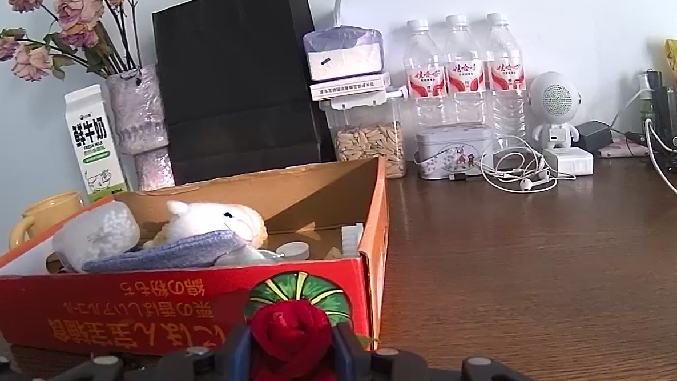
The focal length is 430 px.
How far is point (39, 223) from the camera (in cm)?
50.1
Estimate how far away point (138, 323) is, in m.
0.253
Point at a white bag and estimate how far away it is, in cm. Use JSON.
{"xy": [96, 234], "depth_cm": 31.0}
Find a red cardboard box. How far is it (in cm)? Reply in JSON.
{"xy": [154, 318], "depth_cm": 24.7}
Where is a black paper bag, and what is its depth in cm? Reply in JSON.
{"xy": [234, 78], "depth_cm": 61.1}
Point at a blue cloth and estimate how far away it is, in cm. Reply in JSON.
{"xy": [172, 257], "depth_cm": 24.0}
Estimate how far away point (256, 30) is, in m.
0.572
